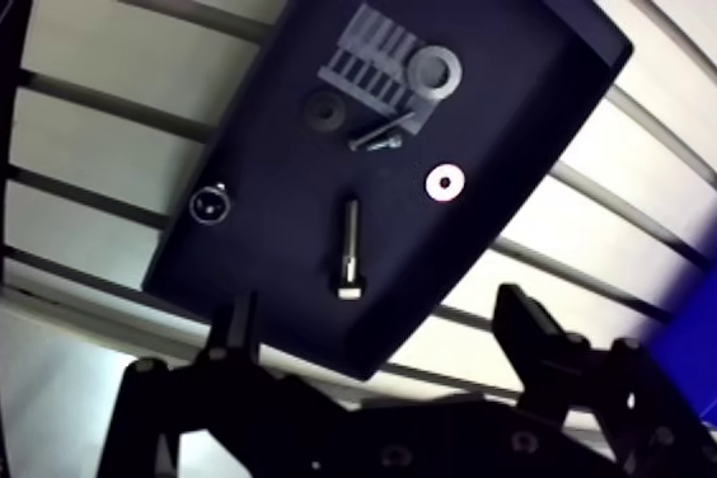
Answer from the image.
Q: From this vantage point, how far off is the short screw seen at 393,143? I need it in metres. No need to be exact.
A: 0.20 metres from the camera.
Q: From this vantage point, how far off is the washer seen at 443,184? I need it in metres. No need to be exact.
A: 0.22 metres from the camera.
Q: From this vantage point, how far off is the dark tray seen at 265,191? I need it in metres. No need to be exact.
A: 0.22 metres from the camera.
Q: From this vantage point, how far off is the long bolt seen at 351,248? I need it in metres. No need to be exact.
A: 0.22 metres from the camera.
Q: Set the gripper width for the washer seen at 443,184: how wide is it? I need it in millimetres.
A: 19 millimetres, roughly.
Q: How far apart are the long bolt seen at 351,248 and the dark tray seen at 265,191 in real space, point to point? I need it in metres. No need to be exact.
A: Somewhere around 0.05 metres.
